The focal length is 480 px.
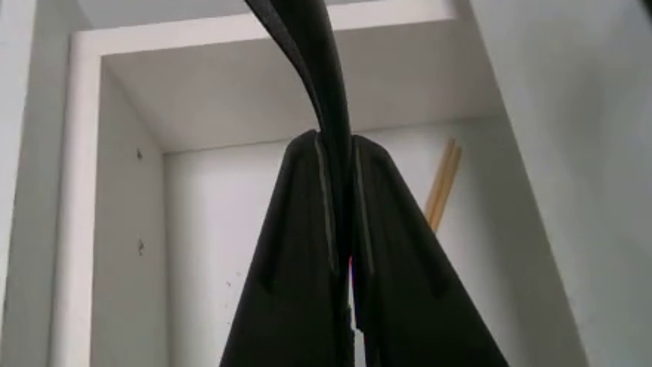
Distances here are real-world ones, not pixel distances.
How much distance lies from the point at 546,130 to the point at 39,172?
0.715ft

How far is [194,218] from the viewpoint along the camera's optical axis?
371 mm

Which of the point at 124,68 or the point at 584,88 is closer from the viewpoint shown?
the point at 584,88

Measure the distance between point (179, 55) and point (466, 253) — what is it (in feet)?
0.827

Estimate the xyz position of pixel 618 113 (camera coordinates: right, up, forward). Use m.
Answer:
(0.089, 0.022, 0.150)

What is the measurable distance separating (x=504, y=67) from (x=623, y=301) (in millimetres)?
106

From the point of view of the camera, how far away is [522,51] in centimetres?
19.9

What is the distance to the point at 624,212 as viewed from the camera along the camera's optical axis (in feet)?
0.503

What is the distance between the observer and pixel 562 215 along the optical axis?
0.186 metres

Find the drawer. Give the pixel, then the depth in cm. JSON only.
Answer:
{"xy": [110, 284], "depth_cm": 24.1}

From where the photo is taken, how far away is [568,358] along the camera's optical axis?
35.1 centimetres

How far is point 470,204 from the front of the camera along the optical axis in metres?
0.388

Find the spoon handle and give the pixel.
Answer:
(271, 0)

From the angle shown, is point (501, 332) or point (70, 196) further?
point (501, 332)

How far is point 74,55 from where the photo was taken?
0.257 m

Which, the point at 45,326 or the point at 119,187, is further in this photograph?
the point at 119,187

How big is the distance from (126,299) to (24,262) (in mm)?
75

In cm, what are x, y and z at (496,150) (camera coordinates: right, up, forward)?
(14.0, 2.8, 40.5)

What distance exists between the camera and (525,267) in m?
0.373
